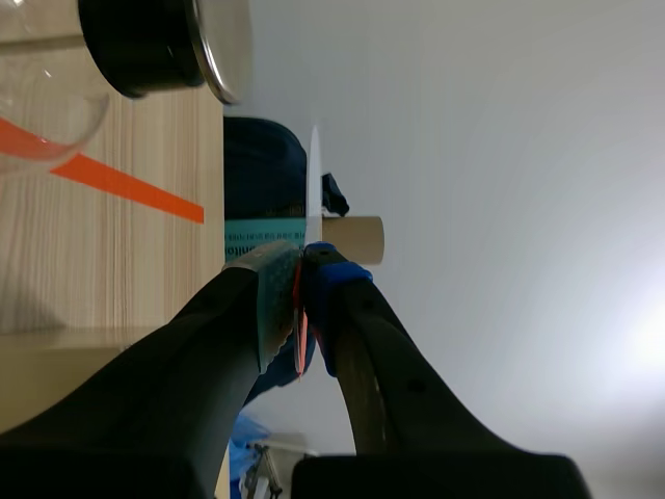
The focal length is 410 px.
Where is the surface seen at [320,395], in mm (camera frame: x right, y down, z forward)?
(-76, 613, 1672)

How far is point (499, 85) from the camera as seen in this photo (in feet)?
2.66

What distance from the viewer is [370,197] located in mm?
1004

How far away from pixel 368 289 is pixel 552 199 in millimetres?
1020

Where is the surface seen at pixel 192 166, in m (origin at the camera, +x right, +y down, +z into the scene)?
(-0.155, -0.085, 0.431)

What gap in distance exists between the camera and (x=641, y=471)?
6.164ft

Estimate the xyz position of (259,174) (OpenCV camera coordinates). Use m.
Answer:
(-0.111, -0.101, 0.566)

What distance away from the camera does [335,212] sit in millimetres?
649

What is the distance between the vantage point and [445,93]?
826 mm

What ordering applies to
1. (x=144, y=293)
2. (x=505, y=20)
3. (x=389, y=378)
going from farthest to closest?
(x=505, y=20), (x=144, y=293), (x=389, y=378)

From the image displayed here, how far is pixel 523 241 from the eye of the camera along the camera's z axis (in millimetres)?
1065

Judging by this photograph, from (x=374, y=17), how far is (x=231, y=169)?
424mm

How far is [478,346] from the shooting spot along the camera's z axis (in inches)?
54.46

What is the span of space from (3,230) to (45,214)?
1.14 inches

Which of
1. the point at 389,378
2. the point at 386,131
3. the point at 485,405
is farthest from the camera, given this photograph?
the point at 485,405

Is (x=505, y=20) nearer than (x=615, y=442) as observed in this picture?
Yes

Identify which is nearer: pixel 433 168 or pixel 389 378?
pixel 389 378

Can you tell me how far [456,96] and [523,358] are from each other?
0.99m

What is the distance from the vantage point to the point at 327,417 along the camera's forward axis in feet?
5.86

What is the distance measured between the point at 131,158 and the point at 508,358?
1.41m

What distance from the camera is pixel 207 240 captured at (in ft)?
1.50

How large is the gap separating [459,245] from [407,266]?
156 mm

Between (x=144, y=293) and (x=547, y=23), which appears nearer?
(x=144, y=293)
